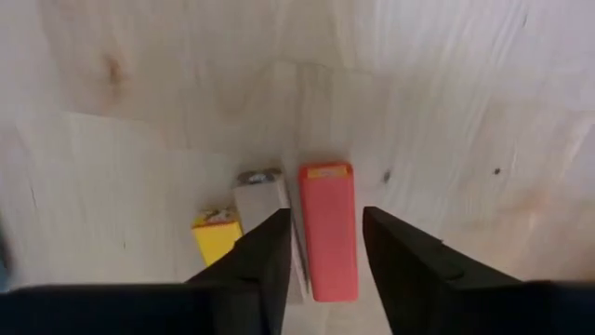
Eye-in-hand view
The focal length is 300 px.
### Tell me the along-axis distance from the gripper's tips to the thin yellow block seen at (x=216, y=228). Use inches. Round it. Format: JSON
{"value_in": 1}

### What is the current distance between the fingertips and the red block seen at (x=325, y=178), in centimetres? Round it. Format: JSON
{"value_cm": 3}

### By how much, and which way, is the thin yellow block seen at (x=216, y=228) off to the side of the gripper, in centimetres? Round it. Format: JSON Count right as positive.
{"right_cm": -5}

